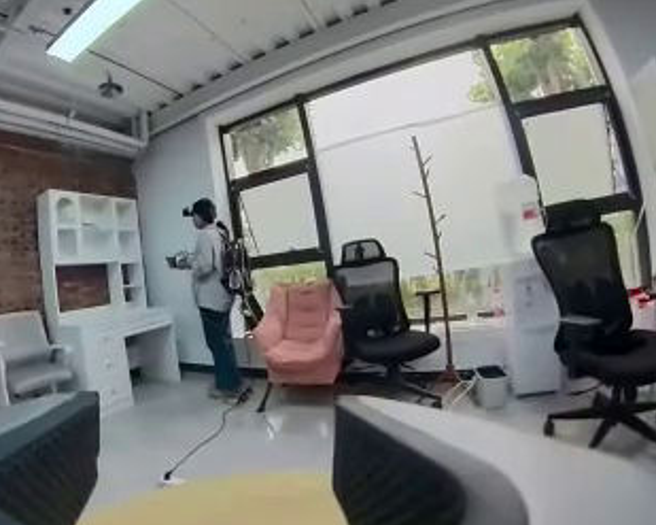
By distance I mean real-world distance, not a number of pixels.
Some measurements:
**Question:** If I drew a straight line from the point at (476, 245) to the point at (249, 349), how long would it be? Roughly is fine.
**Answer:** 217 centimetres

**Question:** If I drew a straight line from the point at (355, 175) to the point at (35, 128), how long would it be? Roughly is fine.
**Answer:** 300 centimetres

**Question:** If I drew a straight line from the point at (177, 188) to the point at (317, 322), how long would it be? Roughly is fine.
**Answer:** 202 centimetres

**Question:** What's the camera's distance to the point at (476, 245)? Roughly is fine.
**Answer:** 267 centimetres

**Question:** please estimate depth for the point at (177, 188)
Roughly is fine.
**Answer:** 307 centimetres

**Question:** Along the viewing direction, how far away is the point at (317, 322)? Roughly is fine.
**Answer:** 260 centimetres

